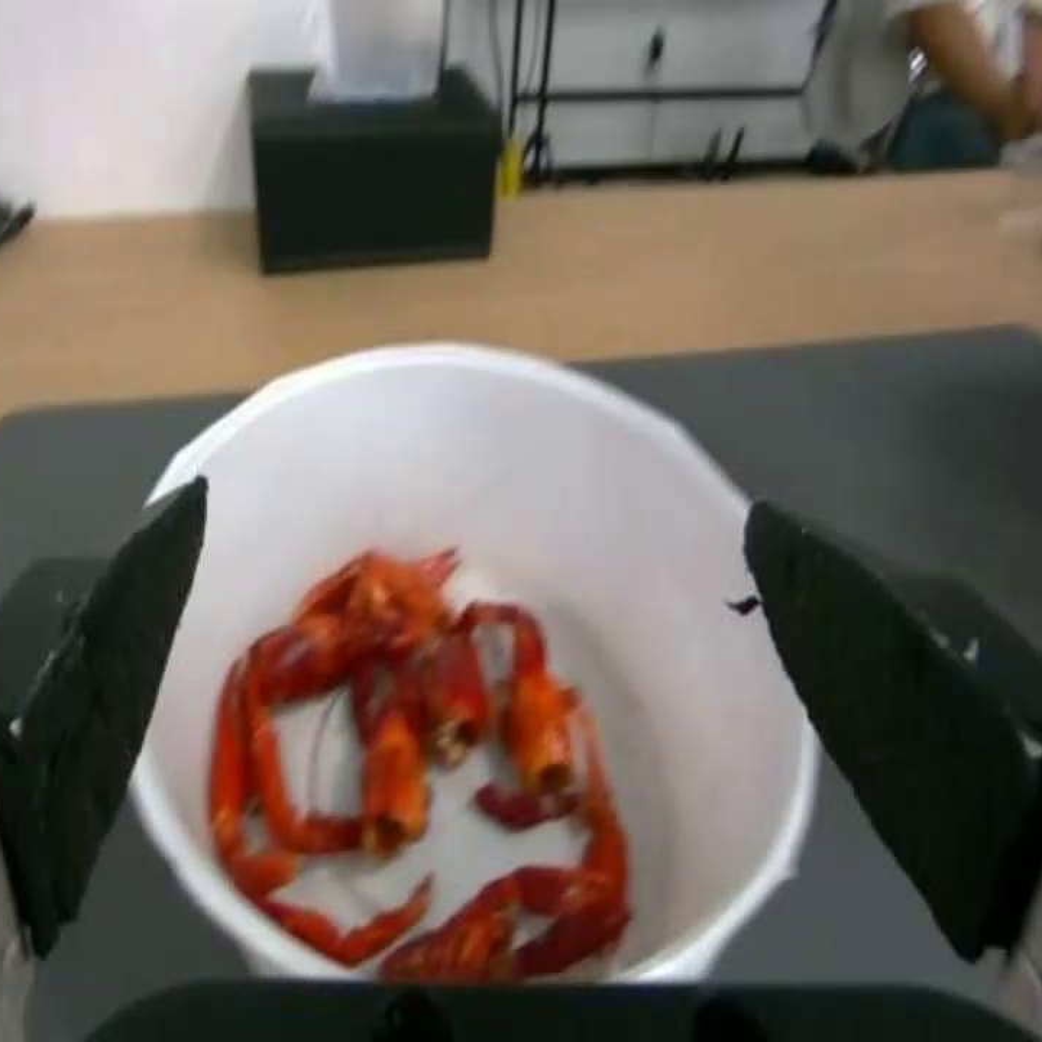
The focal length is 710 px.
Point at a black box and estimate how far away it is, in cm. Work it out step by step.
Pixel: (363, 183)
Endpoints: (255, 172), (496, 158)
Size in the image = sqrt((496 - 255)^2 + (172 - 158)^2) = 241 px
True size: about 19.7 cm
Depth = focal length * true size / size in the image = 710 * 19.7 / 241 = 58.0 cm
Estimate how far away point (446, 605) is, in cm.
33.5
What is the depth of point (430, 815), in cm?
28.0
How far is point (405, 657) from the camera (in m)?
0.308
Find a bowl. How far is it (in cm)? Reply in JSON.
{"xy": [586, 511], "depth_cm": 31.5}
